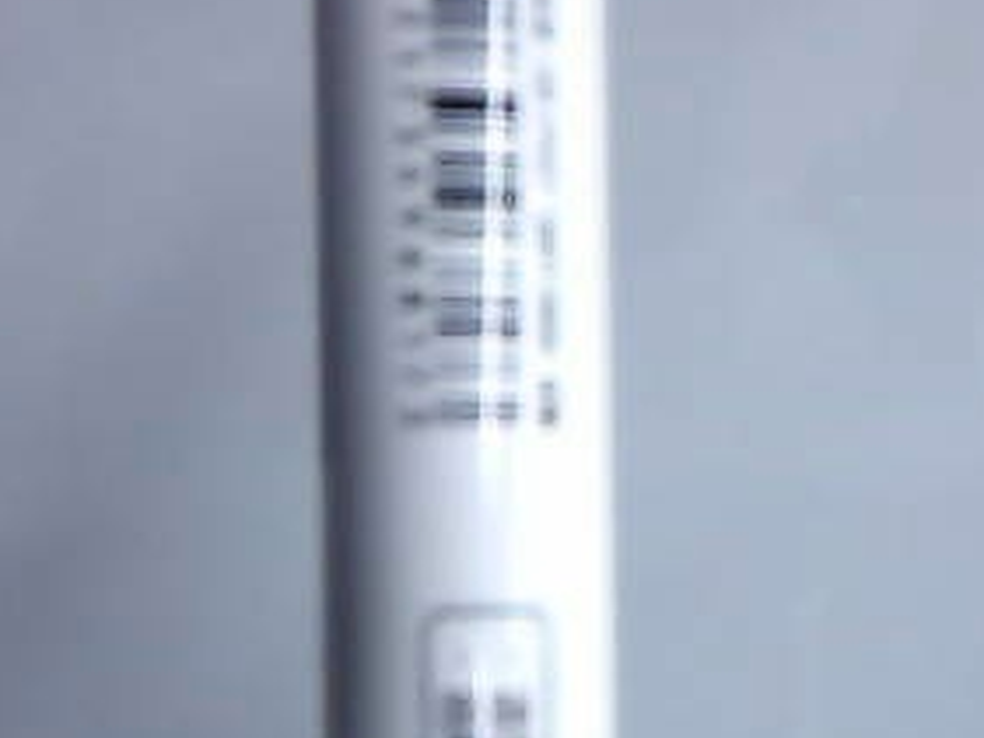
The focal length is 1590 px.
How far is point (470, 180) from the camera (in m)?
0.073
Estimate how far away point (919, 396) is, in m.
0.336
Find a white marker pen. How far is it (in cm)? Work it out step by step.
Position in the image: (463, 54)
Edge pixels: (330, 560), (610, 558)
Size in pixels = sqrt((610 - 330)^2 + (560 - 558)^2) = 280 px
Physical size: about 1.3 cm
Depth = focal length * physical size / size in pixels = 1590 * 1.3 / 280 = 7.4 cm
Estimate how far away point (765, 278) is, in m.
0.322
